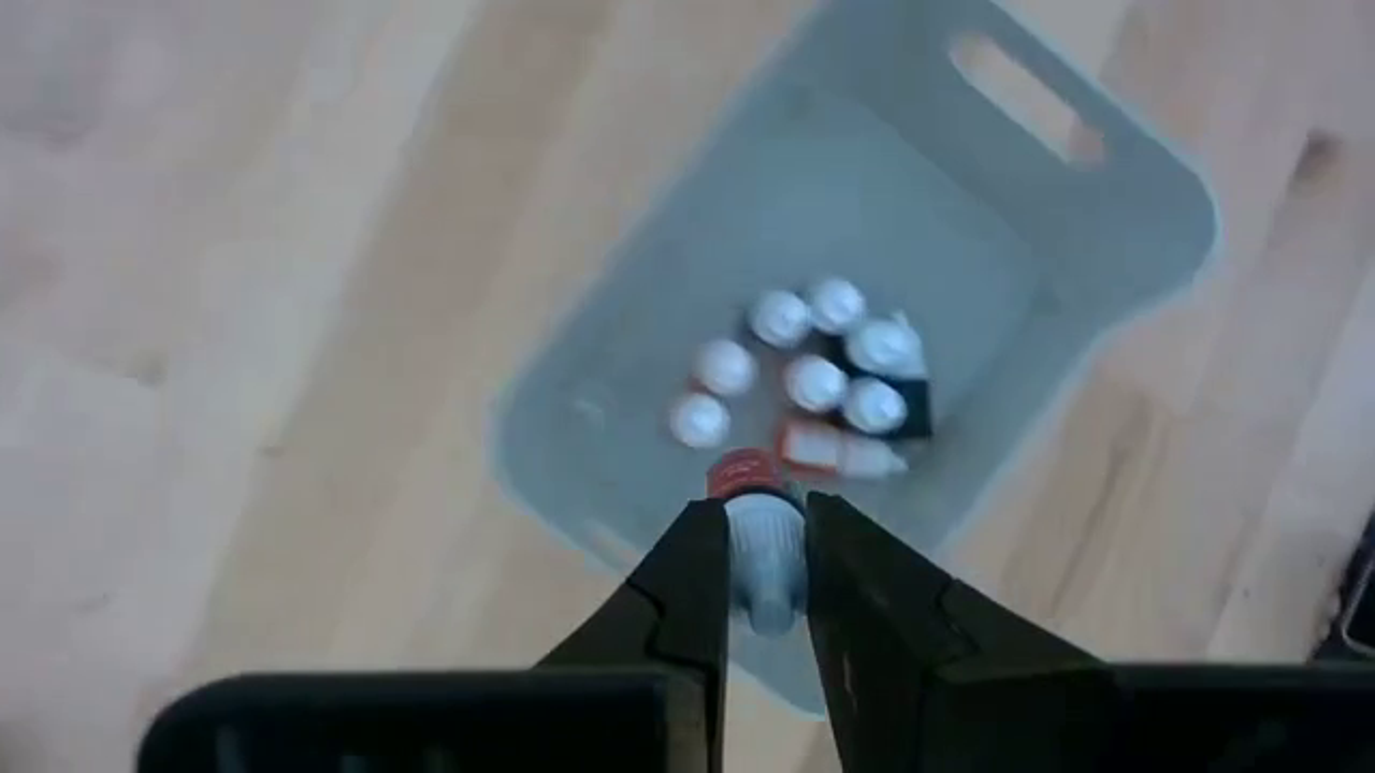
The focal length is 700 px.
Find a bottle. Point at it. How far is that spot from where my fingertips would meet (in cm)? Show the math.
Where the fingertips would meet: pixel (757, 514), depth: about 11.0 cm
Bottle: pixel (823, 449), depth: about 25.8 cm
Forward = object depth - fingertip depth = 25.8 - 11.0 = 14.8 cm
Right of the fingertips: about 3.8 cm
Down from the fingertips: about 0.2 cm
Distance = sqrt(forward^2 + right^2 + down^2) = sqrt(14.8^2 + 3.8^2 + 0.2^2) = 15.3 cm
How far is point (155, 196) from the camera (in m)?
0.254
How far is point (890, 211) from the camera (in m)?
0.276
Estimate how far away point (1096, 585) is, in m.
0.283
